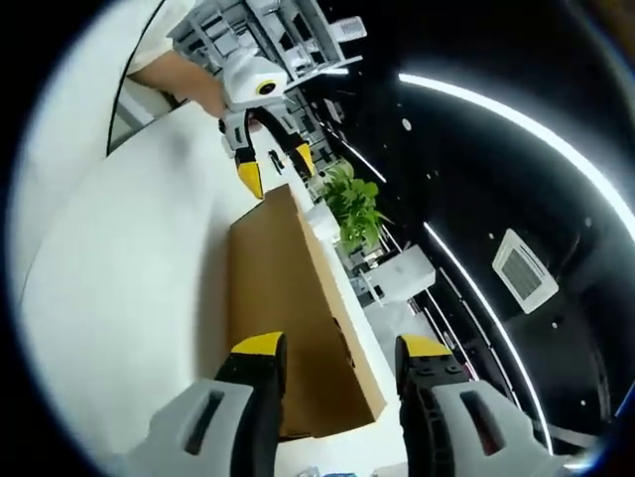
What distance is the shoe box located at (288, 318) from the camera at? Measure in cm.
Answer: 16cm.
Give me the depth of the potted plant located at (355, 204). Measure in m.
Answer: 0.79m.
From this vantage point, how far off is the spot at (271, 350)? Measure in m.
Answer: 0.09m.
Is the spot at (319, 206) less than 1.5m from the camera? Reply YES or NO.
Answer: YES.
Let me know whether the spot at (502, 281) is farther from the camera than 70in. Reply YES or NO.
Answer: YES.
